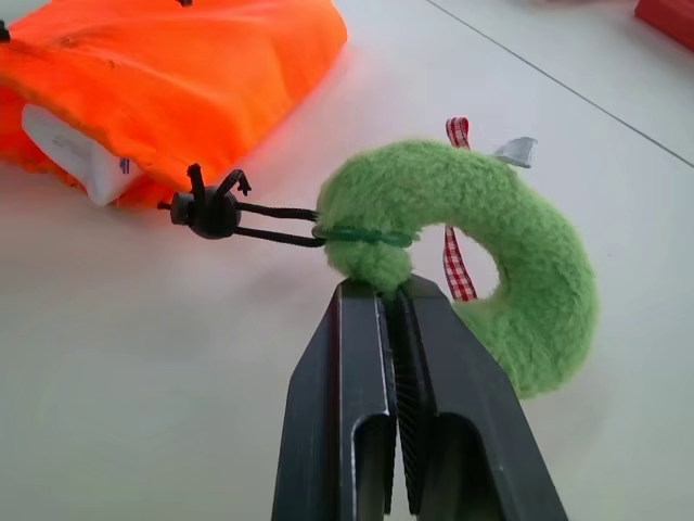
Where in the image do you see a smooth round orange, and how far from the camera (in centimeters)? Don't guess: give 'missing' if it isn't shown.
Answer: missing
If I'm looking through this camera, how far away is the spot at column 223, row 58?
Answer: about 20.3 cm
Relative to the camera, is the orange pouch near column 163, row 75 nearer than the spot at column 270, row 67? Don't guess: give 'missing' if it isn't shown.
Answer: yep
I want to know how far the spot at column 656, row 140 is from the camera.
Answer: about 24.7 cm
